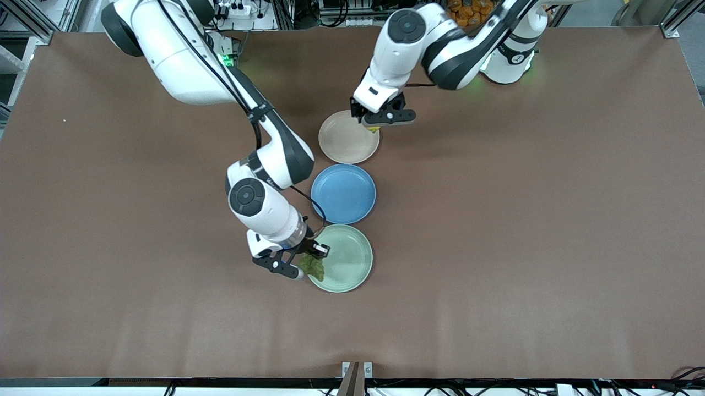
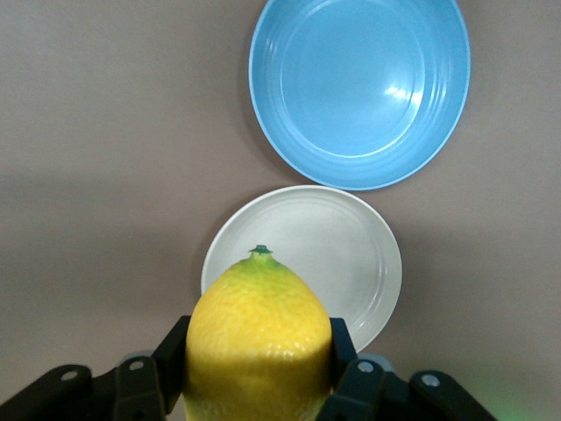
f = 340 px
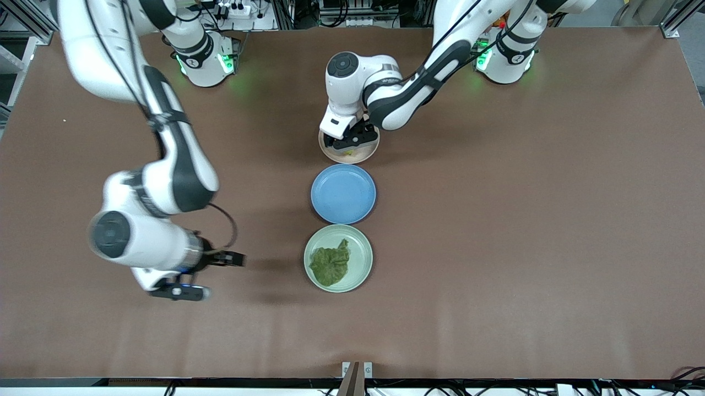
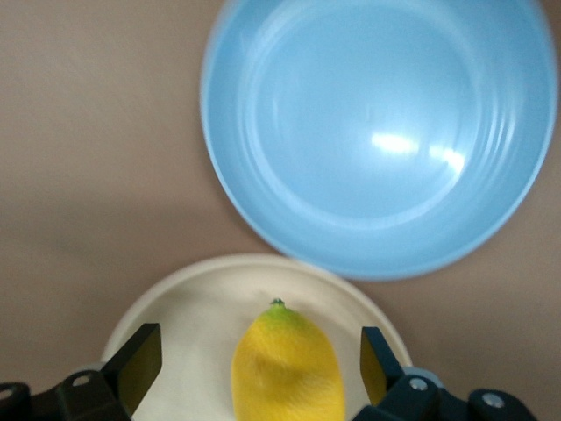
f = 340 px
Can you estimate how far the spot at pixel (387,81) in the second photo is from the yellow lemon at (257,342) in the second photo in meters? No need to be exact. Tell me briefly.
Around 0.28 meters.
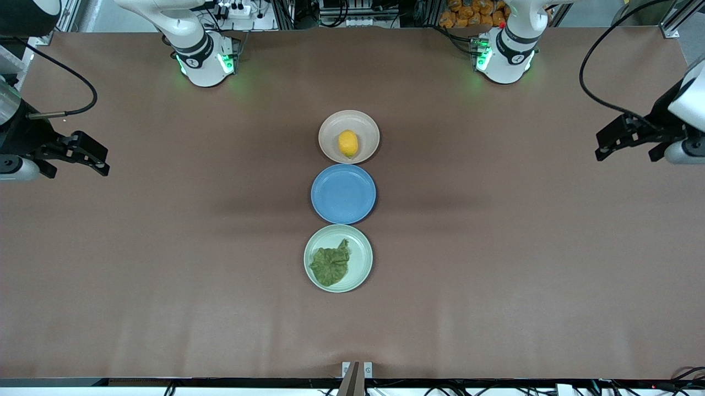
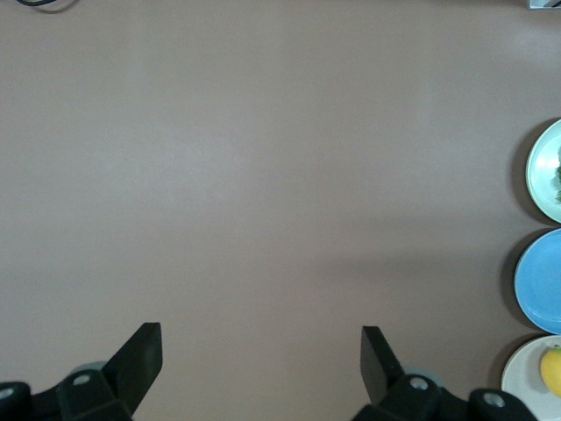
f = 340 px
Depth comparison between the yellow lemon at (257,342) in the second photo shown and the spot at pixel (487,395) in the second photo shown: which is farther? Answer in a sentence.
That's the spot at pixel (487,395) in the second photo shown.
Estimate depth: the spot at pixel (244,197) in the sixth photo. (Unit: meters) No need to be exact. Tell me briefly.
About 0.62 meters from the camera.
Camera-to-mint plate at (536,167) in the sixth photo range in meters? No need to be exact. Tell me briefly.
Roughly 0.60 meters.
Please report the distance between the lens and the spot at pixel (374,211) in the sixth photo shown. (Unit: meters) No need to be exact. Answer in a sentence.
I'd say 0.62 meters.
